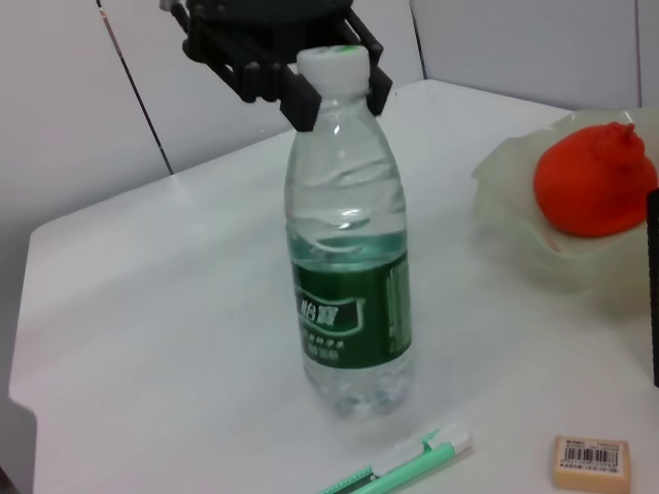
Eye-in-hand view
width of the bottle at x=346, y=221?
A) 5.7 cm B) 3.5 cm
A
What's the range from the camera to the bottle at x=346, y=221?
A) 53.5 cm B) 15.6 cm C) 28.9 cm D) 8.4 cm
C
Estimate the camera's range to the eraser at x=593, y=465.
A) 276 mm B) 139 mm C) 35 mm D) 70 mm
A
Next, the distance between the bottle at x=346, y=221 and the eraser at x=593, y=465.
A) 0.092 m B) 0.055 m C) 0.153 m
C
